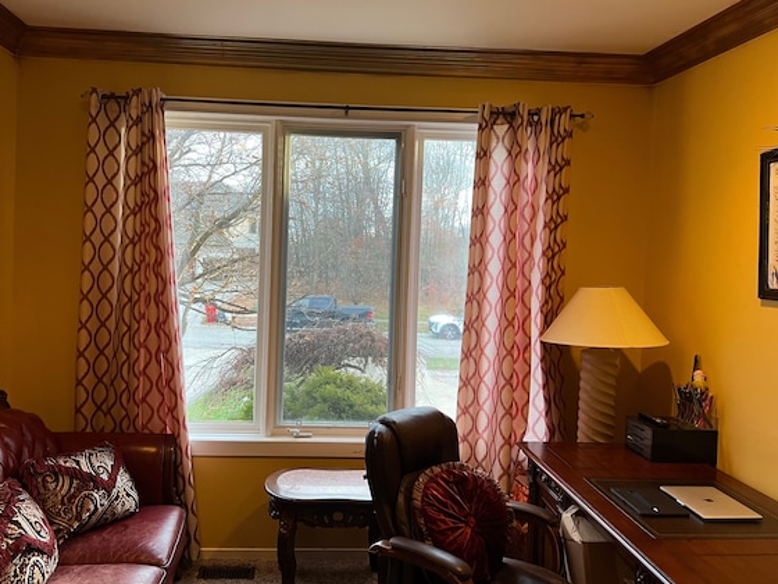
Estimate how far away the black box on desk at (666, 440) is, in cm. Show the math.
Opposite edges: (625, 435), (717, 448)
True size ~ 38.6 cm
Size in pixels = sqrt((717 - 625)**2 + (448 - 435)**2) = 93 px
Focal length ~ 630 px
Distance = focal length * true size / size in pixels = 630 * 38.6 / 93 = 261.5 cm
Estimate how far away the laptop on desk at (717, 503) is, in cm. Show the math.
Opposite edges: (660, 487), (762, 518)
True size ~ 36.6 cm
Size in pixels = sqrt((762 - 660)**2 + (518 - 487)**2) = 107 px
Distance = focal length * true size / size in pixels = 630 * 36.6 / 107 = 215.5 cm
